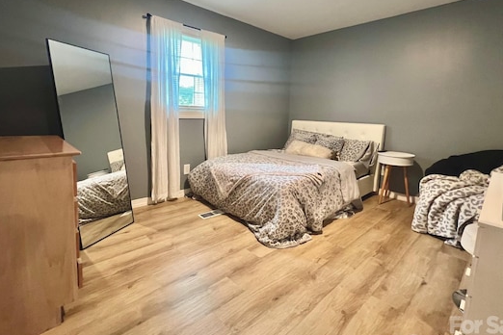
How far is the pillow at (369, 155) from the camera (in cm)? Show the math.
Opposite edges: (376, 142), (364, 165)
Real size: about 34.6 cm
Apparent size = sqrt((376 - 364)^2 + (165 - 142)^2) = 26 px
Focal length: about 240 px
Distance from the camera = focal length * real size / apparent size = 240 * 34.6 / 26 = 319.4 cm
